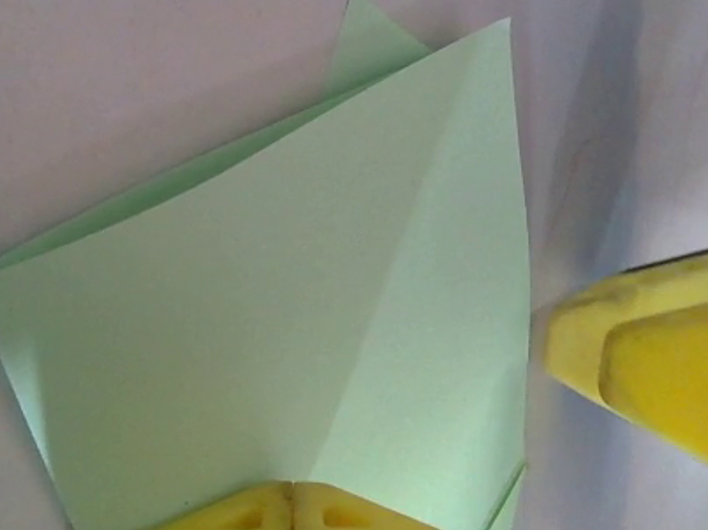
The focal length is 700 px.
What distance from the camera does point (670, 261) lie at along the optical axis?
0.179m

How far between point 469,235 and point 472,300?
0.014 m

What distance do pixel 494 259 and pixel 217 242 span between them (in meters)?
0.076

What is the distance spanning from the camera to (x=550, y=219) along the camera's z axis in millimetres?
168

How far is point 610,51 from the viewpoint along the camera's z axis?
18.8 cm

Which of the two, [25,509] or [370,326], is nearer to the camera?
[25,509]

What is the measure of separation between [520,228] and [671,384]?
0.146 feet

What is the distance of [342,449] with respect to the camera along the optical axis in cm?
11.0

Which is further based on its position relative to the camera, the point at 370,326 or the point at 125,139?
the point at 370,326

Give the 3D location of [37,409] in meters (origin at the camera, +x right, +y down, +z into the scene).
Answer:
(-0.032, 0.015, 0.067)

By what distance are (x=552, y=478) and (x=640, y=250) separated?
0.083 metres

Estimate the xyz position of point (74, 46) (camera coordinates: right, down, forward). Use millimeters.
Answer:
(-27, -22, 66)

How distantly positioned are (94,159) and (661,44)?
20.7cm

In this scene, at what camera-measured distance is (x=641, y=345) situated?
5.02 inches

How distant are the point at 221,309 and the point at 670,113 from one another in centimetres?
20.6

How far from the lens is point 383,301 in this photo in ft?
0.376

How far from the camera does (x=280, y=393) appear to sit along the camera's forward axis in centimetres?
9.6

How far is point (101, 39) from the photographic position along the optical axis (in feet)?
0.222

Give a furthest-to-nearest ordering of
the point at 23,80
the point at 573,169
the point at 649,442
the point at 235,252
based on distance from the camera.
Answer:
the point at 649,442 → the point at 573,169 → the point at 235,252 → the point at 23,80

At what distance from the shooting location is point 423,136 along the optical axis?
0.119 metres

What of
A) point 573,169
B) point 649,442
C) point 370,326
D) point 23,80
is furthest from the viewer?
point 649,442

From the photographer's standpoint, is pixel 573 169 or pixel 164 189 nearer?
pixel 164 189

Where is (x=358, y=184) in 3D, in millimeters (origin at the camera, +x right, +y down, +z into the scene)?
(0, -12, 105)
